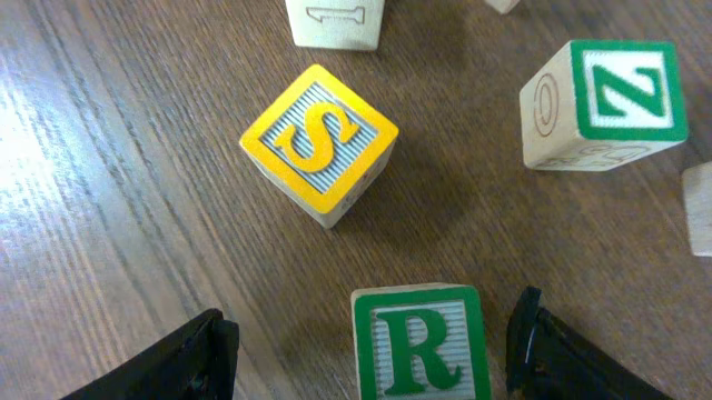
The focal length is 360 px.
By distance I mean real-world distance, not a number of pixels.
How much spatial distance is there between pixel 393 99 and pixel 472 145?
3.2 cm

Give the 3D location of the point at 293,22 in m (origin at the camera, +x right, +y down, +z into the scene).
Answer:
(-0.020, -0.058, 0.118)

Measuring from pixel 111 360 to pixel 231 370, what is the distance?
4.7 centimetres

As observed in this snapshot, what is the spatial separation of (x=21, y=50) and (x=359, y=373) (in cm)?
15.9

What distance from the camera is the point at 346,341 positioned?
0.369 feet

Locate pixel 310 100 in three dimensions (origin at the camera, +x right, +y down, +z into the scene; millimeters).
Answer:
(-11, -26, 95)

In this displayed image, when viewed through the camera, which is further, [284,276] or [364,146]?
[284,276]

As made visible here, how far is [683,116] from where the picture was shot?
0.318 feet

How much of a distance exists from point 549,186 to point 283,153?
9.2 centimetres

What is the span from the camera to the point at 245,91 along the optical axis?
0.128 metres

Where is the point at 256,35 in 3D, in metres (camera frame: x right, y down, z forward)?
(-0.035, -0.060, 0.132)

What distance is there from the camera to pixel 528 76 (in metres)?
0.132

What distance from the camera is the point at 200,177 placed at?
0.398 feet

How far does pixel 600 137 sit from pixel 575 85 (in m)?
0.016

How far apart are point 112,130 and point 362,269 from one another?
0.320 ft

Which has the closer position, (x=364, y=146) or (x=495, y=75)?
(x=364, y=146)

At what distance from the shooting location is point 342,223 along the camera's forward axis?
119mm

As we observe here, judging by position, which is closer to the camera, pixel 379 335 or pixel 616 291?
pixel 379 335

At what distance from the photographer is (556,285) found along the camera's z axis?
118mm

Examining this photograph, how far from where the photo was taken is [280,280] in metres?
0.115

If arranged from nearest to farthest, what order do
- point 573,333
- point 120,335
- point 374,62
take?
point 573,333 → point 120,335 → point 374,62

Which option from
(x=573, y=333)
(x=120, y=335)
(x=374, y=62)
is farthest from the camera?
(x=374, y=62)

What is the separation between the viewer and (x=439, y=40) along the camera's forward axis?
0.134 meters
